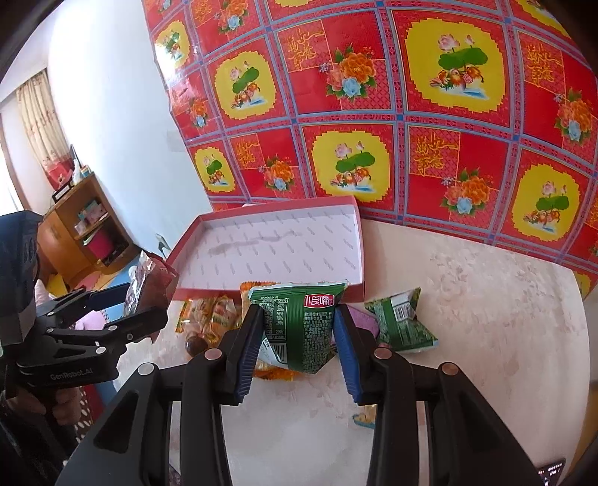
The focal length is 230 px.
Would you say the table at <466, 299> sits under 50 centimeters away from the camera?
Yes.

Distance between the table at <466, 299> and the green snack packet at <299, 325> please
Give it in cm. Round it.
20 centimeters.

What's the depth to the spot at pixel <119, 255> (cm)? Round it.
144 centimeters.

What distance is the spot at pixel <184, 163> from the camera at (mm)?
483 millimeters.

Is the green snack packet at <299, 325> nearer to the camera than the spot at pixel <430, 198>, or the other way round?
The green snack packet at <299, 325>.

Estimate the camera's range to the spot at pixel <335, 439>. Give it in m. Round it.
0.14 meters.

